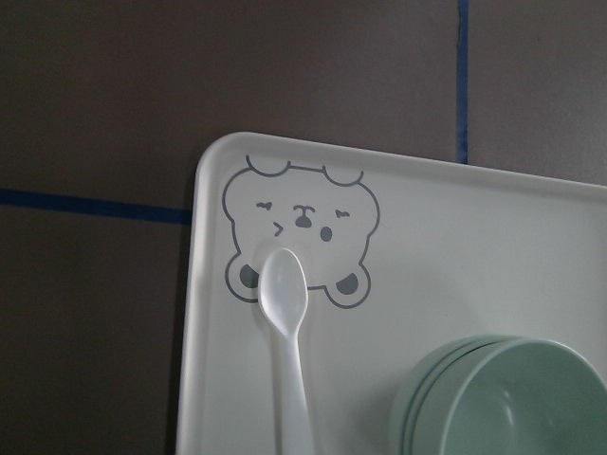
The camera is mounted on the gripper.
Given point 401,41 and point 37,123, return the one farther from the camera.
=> Point 401,41
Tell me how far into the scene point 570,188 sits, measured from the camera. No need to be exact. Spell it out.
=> Thirty-seven centimetres
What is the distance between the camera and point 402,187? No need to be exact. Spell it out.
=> Thirty-three centimetres
